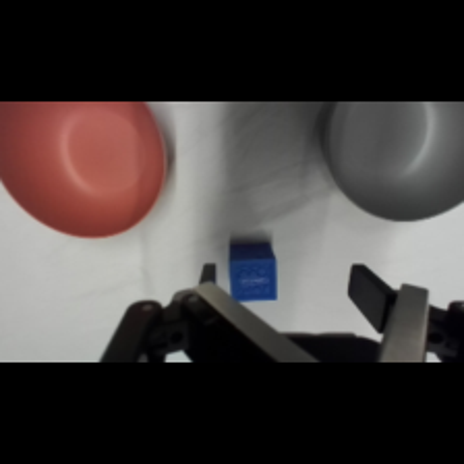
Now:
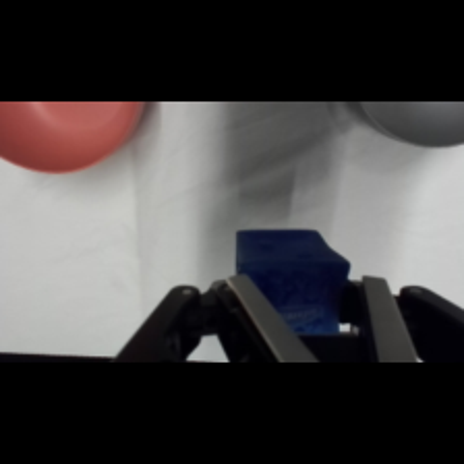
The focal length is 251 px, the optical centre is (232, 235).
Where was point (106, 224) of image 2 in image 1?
[126, 268]
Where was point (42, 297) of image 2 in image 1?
[68, 327]
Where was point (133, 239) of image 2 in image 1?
[149, 280]
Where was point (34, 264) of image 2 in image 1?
[62, 300]
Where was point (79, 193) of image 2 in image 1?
[104, 242]
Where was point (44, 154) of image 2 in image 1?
[79, 217]
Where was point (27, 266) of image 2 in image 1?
[56, 301]
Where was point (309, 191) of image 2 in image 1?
[302, 242]
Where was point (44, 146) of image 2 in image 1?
[78, 209]
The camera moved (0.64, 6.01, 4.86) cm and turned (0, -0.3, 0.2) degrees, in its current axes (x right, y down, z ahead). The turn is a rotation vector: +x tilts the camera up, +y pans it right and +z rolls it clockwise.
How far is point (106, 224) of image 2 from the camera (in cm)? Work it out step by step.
Match in image 1: (126, 268)
Lens distortion: small
Without the rotation = (126, 268) rotated by (0, 0.3, -0.2) degrees = (128, 268)
Parallax in y = 268 − 224 = 44 px
Pixels from centre = 268 − 235 = 33 px
Depth = (focal length × move down − pixels from centre × move ahead) / parallax = (251 × 6.01 − 33 × 4.86) / 44 = (1508.51 − 160.38) / 44 = 1348.13 / 44 = 30.6 cm
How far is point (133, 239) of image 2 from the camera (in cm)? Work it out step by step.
Match in image 1: (149, 280)
Lens distortion: small
Without the rotation = (149, 280) rotated by (0, 0.3, -0.2) degrees = (151, 280)
Parallax in y = 280 − 239 = 41 px
Pixels from centre = 280 − 235 = 45 px
Depth = (focal length × move down − pixels from centre × move ahead) / parallax = (251 × 6.01 − 45 × 4.86) / 41 = (1508.51 − 218.7) / 41 = 1289.81 / 41 = 31.5 cm
